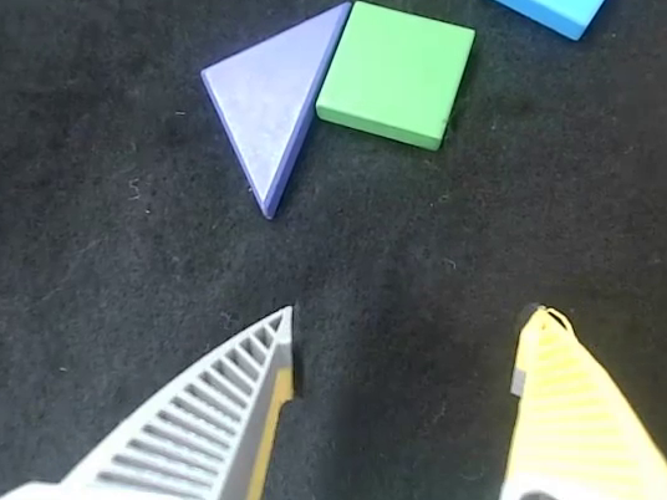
Distance of the green square at x=396, y=74 from camera < 80 mm? Yes or no?
Answer: No.
What's the camera depth reading for the purple triangle at x=266, y=102?
Answer: ~163 mm.
What depth does the camera see the point at x=392, y=306 at?
Answer: ~159 mm.
I want to know how far the point at x=224, y=341 is from the green square at x=396, y=74.
Answer: ~90 mm.
In this picture, how far from the camera is the point at x=350, y=336?
Answer: ~159 mm.
